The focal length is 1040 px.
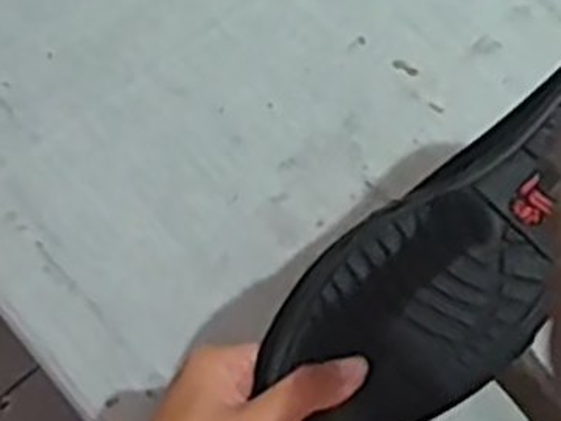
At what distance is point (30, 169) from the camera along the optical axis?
0.626 meters

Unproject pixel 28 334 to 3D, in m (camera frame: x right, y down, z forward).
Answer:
(-0.147, 0.072, 0.599)

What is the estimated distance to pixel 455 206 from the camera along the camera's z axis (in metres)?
0.451

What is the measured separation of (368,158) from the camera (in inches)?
25.44

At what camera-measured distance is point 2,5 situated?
2.163ft

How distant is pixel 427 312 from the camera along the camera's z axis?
45.0cm

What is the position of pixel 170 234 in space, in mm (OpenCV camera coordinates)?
(-67, 14, 624)

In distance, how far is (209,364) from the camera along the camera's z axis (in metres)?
0.463

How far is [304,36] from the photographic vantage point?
26.28 inches

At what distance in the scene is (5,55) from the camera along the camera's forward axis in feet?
2.127

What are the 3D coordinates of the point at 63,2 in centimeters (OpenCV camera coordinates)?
(-14.2, -13.6, 66.2)

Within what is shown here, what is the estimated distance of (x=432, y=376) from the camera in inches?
17.66
